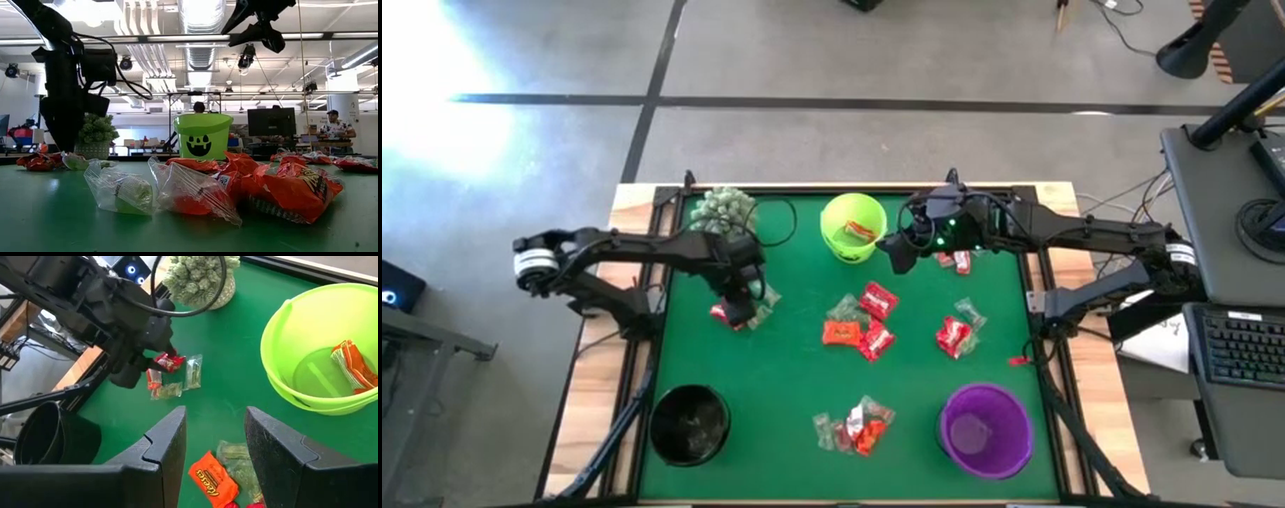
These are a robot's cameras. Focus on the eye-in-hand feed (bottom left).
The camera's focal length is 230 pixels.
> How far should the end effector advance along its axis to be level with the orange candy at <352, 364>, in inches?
about 7.8 inches
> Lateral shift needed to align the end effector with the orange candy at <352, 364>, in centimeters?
right: 19.8 centimeters
